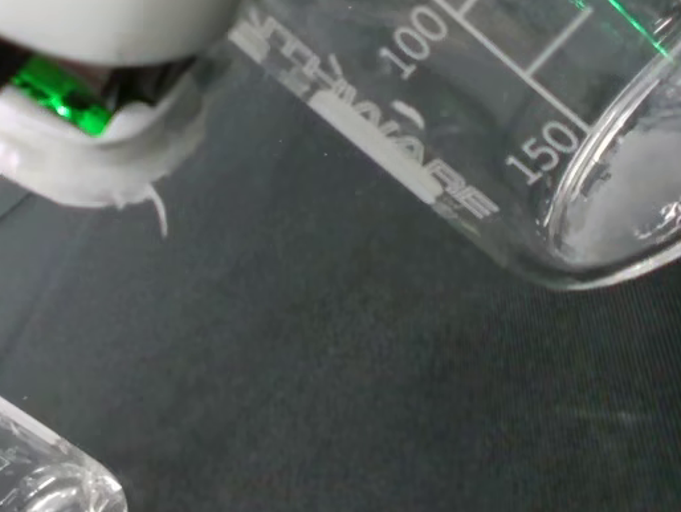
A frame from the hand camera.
What's the range from the camera to the spot at pixel [286, 510]?
A. 72 centimeters
B. 15 centimeters
C. 33 centimeters
D. 155 centimeters
B

Let me know the depth of the spot at pixel [65, 429].
A. 25 centimeters
B. 44 centimeters
C. 79 centimeters
A

Which is further into the scene, the spot at pixel [232, 438] or the spot at pixel [586, 510]?
A. the spot at pixel [586, 510]
B. the spot at pixel [232, 438]
B

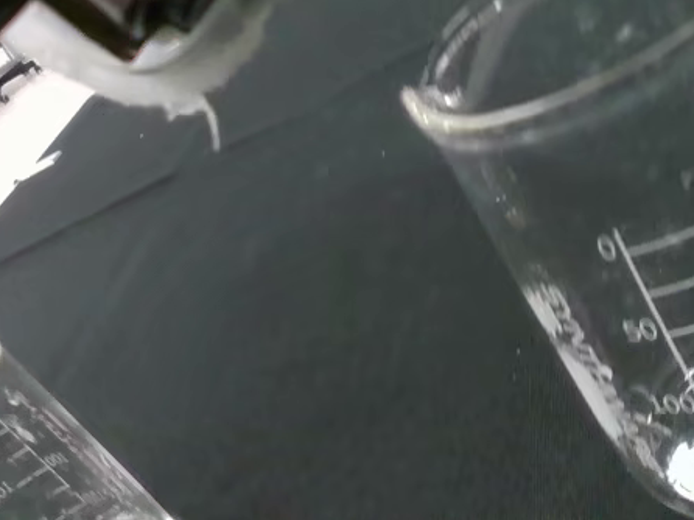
What's the range from the camera to the spot at pixel [173, 144]?
A. 111 centimeters
B. 197 centimeters
C. 348 centimeters
D. 63 centimeters
D

Let me know the depth of the spot at pixel [302, 343].
A. 33 centimeters
B. 69 centimeters
A

Which is further into the scene, the spot at pixel [148, 259] or the spot at pixel [459, 312]?
A. the spot at pixel [148, 259]
B. the spot at pixel [459, 312]
A

